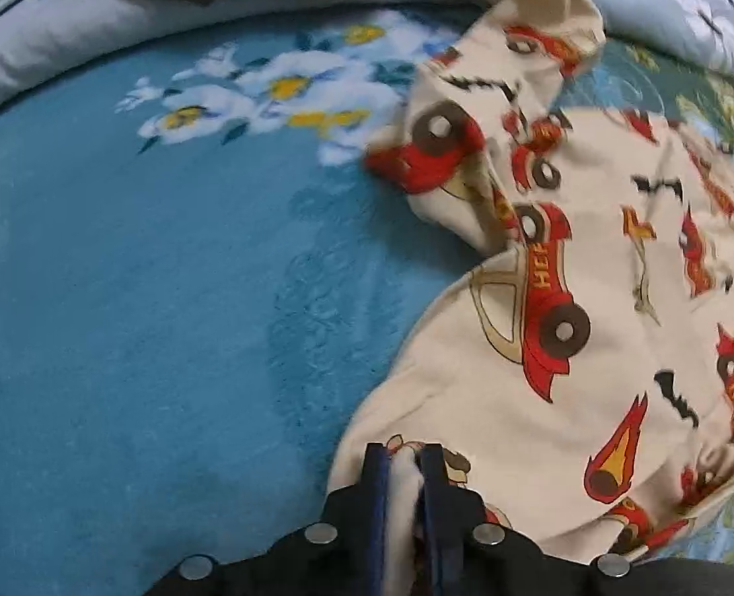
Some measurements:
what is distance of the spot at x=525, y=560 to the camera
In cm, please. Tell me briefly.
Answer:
Maybe 6.0 cm.
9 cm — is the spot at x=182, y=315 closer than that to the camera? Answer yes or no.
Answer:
No
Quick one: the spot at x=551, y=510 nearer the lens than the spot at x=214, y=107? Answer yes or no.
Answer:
Yes
